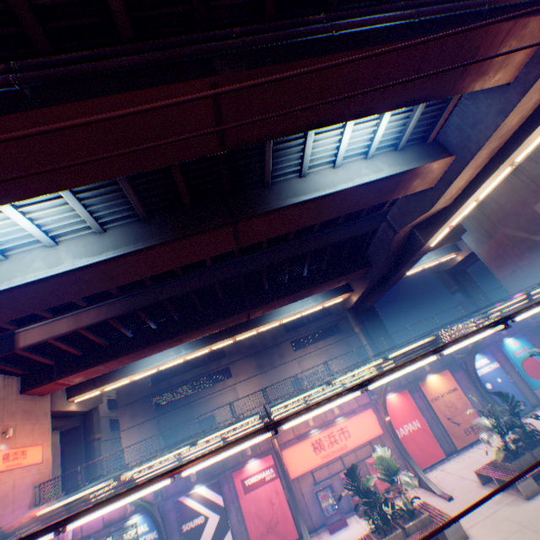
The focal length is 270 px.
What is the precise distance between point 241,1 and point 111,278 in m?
10.2

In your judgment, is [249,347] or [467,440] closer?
[467,440]

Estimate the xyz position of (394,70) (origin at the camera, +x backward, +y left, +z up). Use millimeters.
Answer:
(-8039, -3706, 5941)

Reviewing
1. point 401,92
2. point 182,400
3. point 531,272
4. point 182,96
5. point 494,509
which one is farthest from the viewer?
point 182,400

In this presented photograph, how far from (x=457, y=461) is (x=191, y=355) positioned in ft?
69.8

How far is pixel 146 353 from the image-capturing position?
20406 millimetres

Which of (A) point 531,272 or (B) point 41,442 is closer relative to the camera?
(B) point 41,442

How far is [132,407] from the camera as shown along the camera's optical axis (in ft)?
120

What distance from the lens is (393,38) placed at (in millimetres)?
7453

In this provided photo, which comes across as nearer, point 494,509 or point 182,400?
point 494,509

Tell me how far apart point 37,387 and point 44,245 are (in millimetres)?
13710

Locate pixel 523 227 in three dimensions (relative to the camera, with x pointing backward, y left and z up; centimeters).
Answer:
(-2064, -1938, 326)

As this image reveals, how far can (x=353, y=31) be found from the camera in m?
7.20

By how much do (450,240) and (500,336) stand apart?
9.28m

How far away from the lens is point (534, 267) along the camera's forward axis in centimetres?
2081

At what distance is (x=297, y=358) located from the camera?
4019 centimetres

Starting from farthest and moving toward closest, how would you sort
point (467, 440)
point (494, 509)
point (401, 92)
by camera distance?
point (467, 440) > point (494, 509) > point (401, 92)

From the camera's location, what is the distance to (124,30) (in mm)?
6082

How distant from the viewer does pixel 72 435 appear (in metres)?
25.2

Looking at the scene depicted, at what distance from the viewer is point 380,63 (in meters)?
7.70

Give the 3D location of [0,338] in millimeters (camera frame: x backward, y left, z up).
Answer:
(-16266, 16240, -4143)

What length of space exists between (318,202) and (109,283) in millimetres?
9784

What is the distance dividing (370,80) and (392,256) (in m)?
15.5
